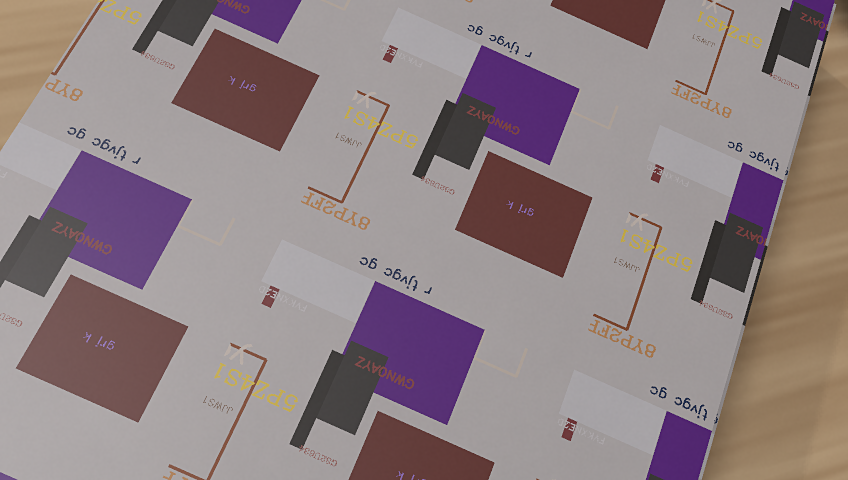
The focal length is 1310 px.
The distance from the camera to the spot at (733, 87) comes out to 12 inches.
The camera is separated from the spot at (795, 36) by 13 inches.
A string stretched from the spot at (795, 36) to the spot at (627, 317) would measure 4 inches.
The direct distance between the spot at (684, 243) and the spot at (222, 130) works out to 4 inches.
